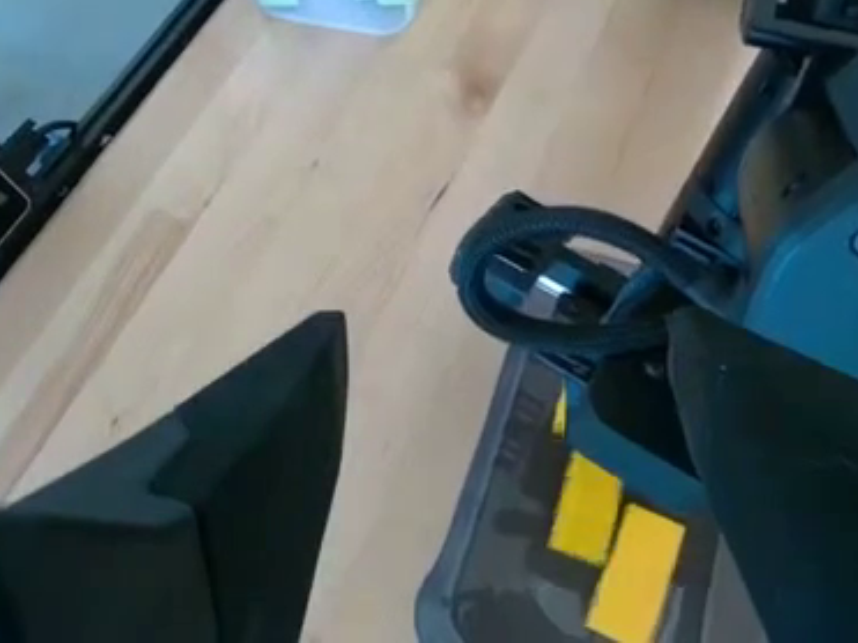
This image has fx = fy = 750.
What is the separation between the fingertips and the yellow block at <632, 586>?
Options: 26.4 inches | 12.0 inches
12.0 inches
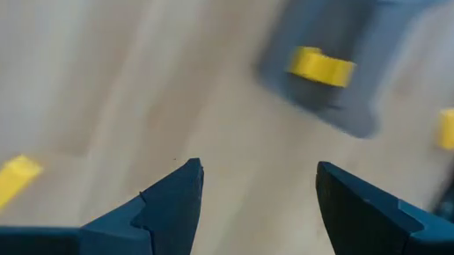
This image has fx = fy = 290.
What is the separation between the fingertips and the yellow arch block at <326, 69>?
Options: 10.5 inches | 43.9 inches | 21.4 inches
10.5 inches
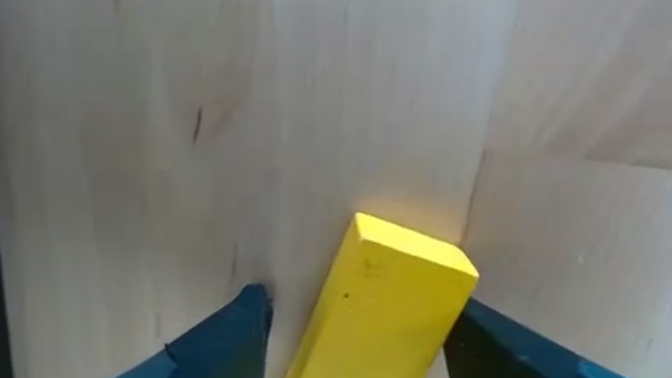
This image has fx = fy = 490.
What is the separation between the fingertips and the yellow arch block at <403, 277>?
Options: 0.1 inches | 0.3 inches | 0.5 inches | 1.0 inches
1.0 inches
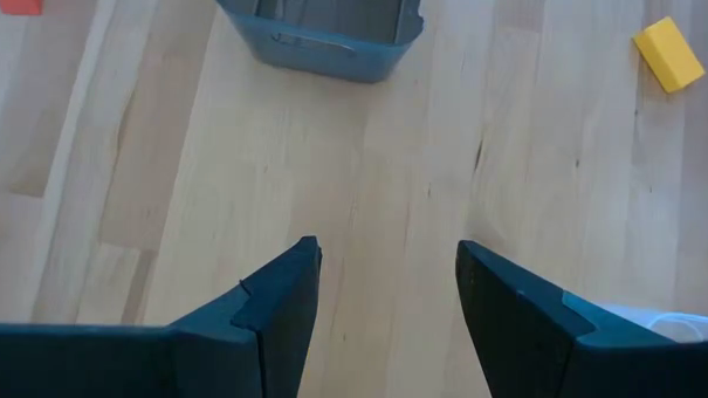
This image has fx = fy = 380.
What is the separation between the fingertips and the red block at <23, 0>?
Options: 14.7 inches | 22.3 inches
14.7 inches
